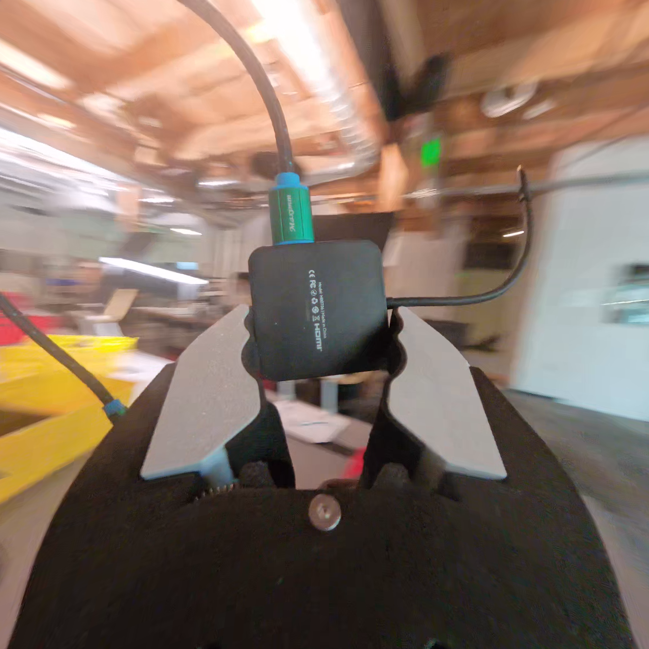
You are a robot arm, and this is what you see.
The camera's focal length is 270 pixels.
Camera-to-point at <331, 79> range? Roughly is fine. The camera is separated from the point at <331, 79> by 2.0 m.
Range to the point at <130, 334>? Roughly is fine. As far as I can tell, the point at <130, 334> is 3.1 m from the camera.
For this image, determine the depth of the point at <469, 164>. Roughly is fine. The point at <469, 164> is at a depth of 4.4 m.
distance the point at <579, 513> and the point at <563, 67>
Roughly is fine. Straight-line distance, the point at <579, 513> to the point at <563, 67>: 3.6 m.
